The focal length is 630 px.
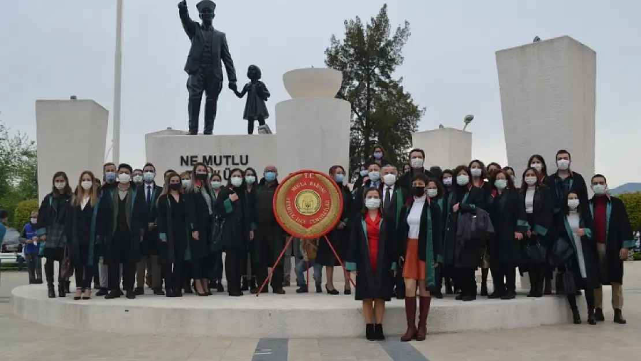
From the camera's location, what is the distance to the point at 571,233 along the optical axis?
741cm

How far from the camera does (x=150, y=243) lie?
8062mm

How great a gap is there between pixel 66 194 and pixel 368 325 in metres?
4.16

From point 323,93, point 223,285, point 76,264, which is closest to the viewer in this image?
point 76,264

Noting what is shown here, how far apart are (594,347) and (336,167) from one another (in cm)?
388

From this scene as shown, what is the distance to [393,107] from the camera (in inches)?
1270

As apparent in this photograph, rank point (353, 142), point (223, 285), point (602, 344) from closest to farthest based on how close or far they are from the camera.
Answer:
point (602, 344)
point (223, 285)
point (353, 142)

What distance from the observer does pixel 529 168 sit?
7.66 m

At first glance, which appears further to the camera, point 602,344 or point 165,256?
point 165,256

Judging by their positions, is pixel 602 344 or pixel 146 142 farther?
pixel 146 142

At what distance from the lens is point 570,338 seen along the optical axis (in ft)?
21.3

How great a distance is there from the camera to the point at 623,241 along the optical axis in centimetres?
742

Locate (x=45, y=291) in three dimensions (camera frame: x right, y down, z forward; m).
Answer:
(-3.90, 1.58, 8.89)

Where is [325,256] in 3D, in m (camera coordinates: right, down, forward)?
(0.06, 0.97, 8.02)

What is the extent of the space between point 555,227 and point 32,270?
10.6 m

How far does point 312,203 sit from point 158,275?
2509 mm

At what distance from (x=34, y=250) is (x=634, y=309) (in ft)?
36.1

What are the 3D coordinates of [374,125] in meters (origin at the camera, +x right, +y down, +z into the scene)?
(2.71, -2.75, 31.38)

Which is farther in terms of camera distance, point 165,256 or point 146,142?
point 146,142

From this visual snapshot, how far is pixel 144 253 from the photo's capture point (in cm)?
804

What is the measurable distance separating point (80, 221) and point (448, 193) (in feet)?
14.7

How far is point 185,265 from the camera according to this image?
8.14m

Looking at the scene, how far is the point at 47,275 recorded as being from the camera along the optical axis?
8102 mm
